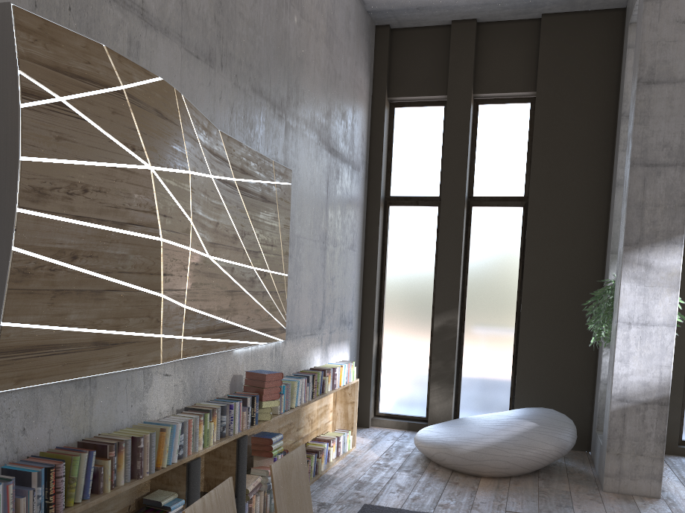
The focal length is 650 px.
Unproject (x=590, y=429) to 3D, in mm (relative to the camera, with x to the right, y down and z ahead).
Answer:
(2966, 2064, 7625)

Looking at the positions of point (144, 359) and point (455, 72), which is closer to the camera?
point (144, 359)

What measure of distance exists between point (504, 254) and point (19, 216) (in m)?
6.66

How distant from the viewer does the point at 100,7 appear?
135 inches

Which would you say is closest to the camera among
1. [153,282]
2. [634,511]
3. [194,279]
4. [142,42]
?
[153,282]

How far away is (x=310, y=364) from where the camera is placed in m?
6.61

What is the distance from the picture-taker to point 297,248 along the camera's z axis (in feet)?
20.3

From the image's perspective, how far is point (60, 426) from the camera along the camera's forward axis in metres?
3.08

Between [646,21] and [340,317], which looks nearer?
[646,21]

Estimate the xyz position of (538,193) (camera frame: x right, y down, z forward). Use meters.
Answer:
(2.34, -0.73, 7.99)

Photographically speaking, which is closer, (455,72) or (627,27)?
(627,27)

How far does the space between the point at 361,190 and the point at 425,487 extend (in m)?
3.86

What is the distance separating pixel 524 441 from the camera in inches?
245

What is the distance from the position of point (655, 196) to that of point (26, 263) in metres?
5.37

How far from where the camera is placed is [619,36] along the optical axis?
25.8ft

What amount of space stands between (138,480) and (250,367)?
6.72 feet

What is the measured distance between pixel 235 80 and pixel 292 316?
2194 mm

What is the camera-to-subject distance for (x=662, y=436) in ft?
19.3

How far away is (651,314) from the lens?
6.00 metres

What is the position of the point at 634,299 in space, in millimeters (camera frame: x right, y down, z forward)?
(2694, 402, 6052)

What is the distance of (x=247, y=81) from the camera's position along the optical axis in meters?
5.07

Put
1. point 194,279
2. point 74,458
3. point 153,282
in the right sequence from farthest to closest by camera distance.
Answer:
point 194,279
point 153,282
point 74,458

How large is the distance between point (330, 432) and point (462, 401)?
6.62 feet
